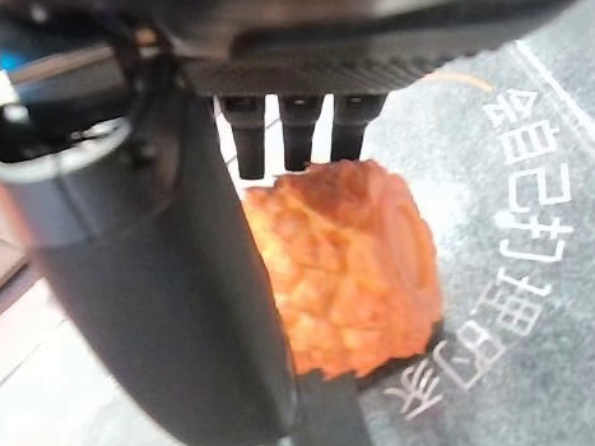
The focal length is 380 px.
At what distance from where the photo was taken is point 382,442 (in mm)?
143

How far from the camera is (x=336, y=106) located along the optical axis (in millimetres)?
115

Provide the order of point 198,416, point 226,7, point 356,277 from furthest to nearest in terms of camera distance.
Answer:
point 356,277 > point 198,416 > point 226,7

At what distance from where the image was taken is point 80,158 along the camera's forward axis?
39 millimetres

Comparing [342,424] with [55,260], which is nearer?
[55,260]

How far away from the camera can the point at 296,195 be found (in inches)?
4.52

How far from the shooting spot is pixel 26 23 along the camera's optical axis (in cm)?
4.3

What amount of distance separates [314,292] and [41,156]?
3.16 inches

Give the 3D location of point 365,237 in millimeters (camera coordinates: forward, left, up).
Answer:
(122, -21, -4)

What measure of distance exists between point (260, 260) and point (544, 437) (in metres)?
0.10

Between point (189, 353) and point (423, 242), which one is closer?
point (189, 353)

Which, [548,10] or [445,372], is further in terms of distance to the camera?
[445,372]

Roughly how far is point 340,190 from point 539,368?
0.265ft

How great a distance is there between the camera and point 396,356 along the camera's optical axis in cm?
13.0

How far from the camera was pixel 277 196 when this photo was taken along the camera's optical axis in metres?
0.11

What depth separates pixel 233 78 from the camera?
5.9cm

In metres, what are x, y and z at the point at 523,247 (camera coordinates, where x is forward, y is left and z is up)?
(0.144, -0.079, -0.008)

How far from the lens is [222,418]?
6.8 cm

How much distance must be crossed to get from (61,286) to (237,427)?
0.04 m

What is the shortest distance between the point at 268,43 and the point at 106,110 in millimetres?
23

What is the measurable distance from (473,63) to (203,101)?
181mm

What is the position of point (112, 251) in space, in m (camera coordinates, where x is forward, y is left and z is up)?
(0.044, 0.022, -0.003)

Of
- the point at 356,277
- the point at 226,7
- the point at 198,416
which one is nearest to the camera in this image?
the point at 226,7
